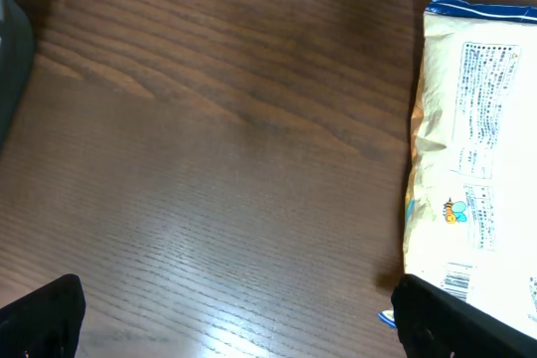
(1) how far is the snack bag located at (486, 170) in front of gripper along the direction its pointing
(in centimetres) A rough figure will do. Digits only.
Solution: 11
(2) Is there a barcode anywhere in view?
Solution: Yes
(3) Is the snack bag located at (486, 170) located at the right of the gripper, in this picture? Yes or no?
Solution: Yes.
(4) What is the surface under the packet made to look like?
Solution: Brown wood
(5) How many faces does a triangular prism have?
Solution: Five
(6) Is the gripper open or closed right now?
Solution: Open
